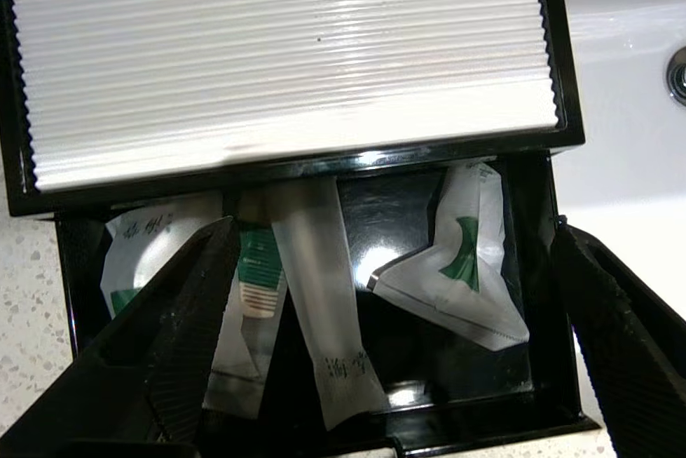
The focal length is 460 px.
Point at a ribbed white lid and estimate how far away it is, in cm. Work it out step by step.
Pixel: (289, 83)
Edge pixels: (24, 96), (546, 29)
Size in the image = √((546 − 24)² + (96 − 29)²) = 526 px
True size ≈ 20.5 cm
Distance from the camera = focal length × true size ÷ size in the image = 460 × 20.5 ÷ 526 = 17.9 cm
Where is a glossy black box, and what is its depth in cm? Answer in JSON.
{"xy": [544, 294], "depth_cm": 20.8}
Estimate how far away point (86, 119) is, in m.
0.17
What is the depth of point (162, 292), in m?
0.10
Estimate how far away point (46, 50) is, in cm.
17.3
